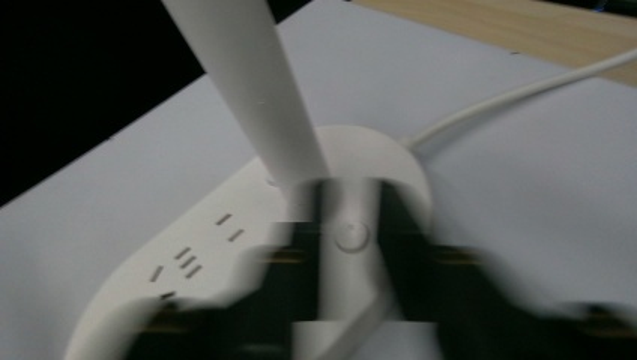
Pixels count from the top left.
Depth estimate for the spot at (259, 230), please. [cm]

~15.3 cm

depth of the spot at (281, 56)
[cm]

~8.9 cm

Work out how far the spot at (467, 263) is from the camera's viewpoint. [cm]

~6.3 cm

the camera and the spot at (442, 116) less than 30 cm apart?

Yep

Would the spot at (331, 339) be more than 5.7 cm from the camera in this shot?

Yep

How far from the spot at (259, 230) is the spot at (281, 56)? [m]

~0.088 m

